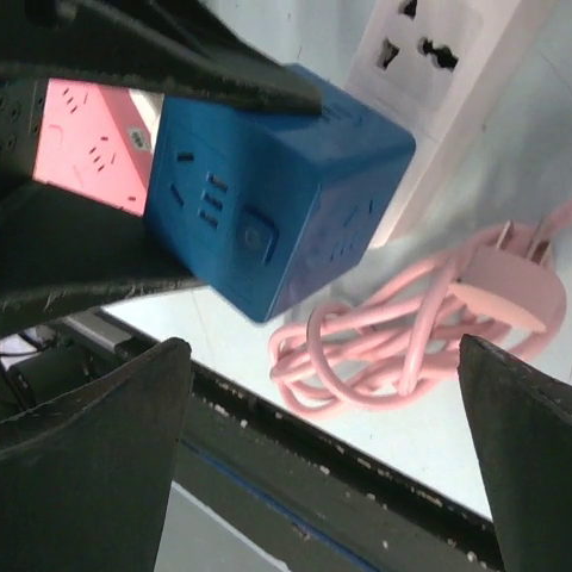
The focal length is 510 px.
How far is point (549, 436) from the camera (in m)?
0.090
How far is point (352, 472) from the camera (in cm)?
33.0
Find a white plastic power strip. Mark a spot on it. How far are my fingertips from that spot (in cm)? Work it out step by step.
Where the fingertips would meet: at (323, 347), depth ≈ 14.9 cm
White plastic power strip: at (442, 48), depth ≈ 17.6 cm
Forward = object depth − fingertip depth = 17.6 − 14.9 = 2.7 cm
Right of the fingertips ≈ 4.1 cm
Down from the fingertips ≈ -10.0 cm
Distance = √(forward² + right² + down²) = √(2.7² + 4.1² + (-10.0)²) = 11.1 cm
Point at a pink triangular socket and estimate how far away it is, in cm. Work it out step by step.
Pixel: (509, 288)
Edges: (464, 271), (557, 307)
Size in pixels = √((557 − 464)² + (307 − 271)²) = 100 px
True size ≈ 3.2 cm
Distance = focal length × true size / size in pixels = 510 × 3.2 / 100 = 16.3 cm
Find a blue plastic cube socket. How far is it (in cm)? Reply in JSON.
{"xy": [274, 185], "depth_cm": 13.7}
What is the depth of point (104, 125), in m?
0.321
